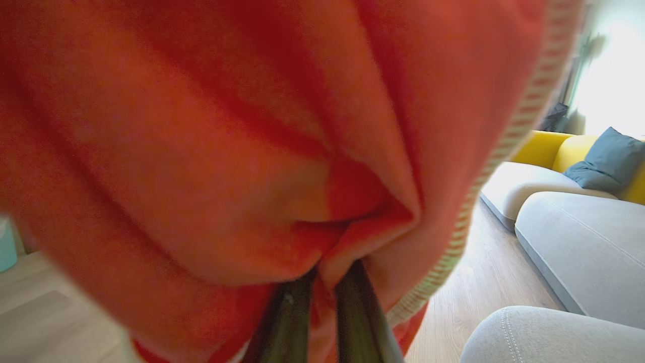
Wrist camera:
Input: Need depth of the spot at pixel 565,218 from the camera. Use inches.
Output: Approx. 37.5 inches.
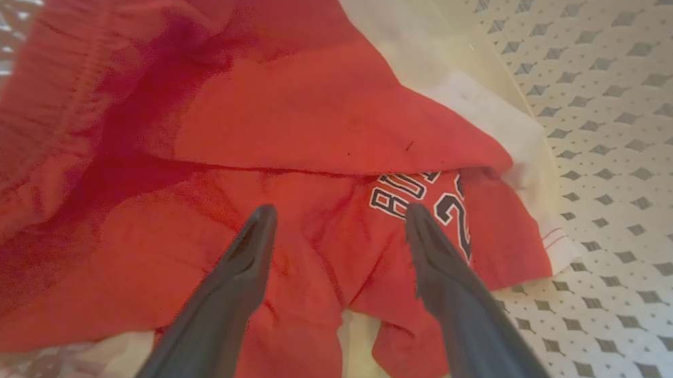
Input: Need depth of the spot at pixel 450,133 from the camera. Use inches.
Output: Approx. 5.8 inches.
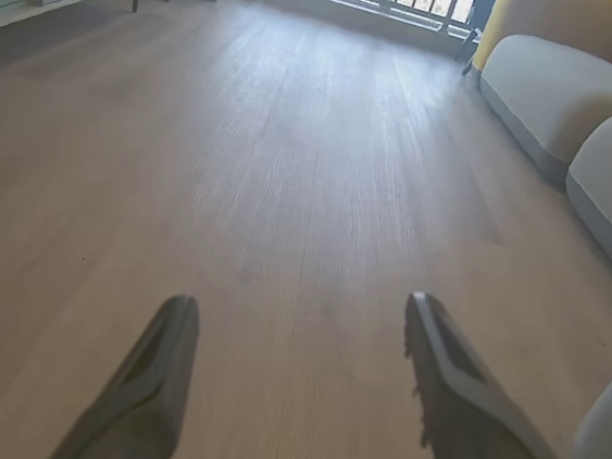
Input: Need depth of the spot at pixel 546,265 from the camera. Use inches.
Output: Approx. 51.4 inches.
